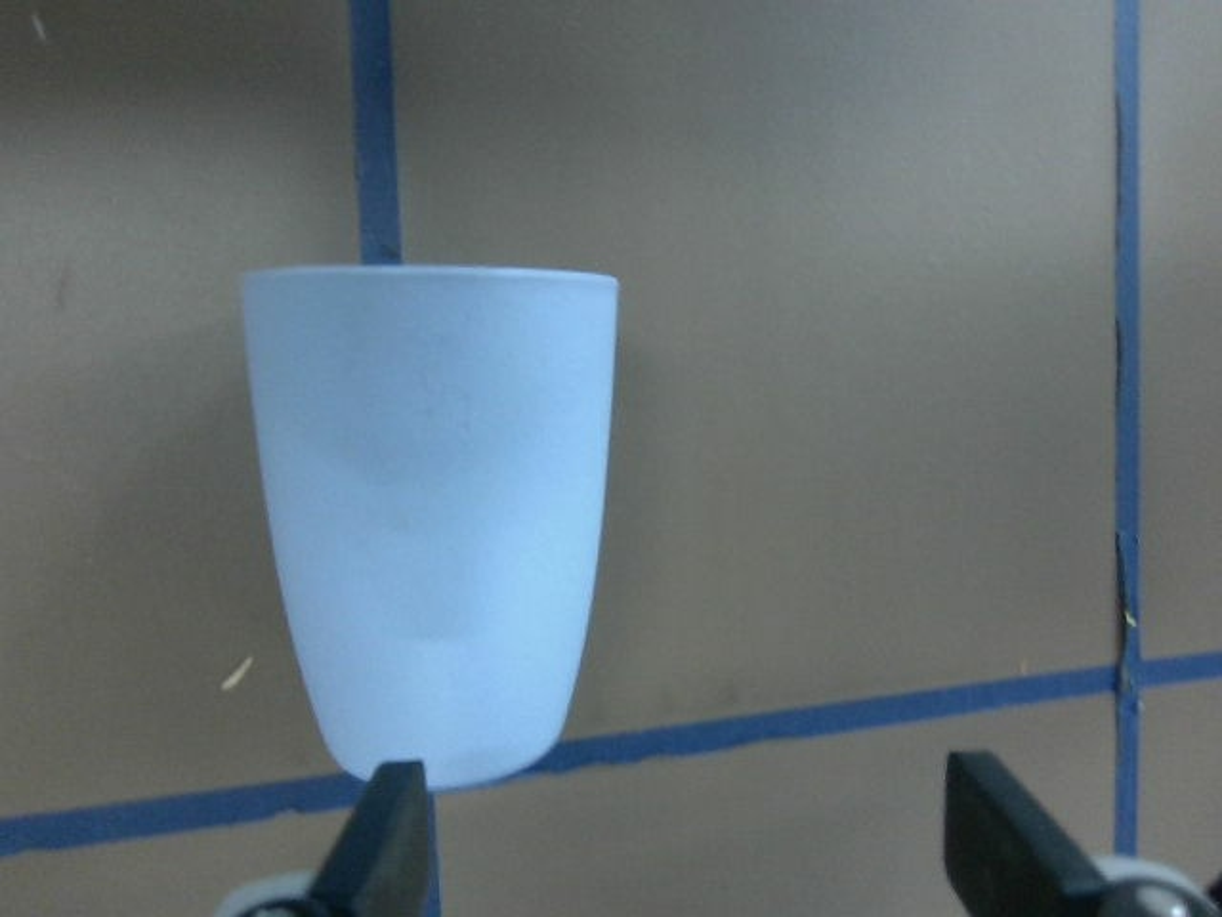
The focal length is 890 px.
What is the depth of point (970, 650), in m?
0.285
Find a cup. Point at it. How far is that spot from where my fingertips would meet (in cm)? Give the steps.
Where the fingertips would meet: at (680, 781), depth ≈ 16.0 cm
Cup: at (430, 400), depth ≈ 16.3 cm
Forward = object depth − fingertip depth = 16.3 − 16.0 = 0.3 cm
Right of the fingertips ≈ -4.6 cm
Down from the fingertips ≈ -6.9 cm
Distance = √(forward² + right² + down²) = √(0.3² + (-4.6)² + (-6.9)²) = 8.3 cm
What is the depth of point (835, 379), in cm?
26.7
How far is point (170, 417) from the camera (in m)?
0.216
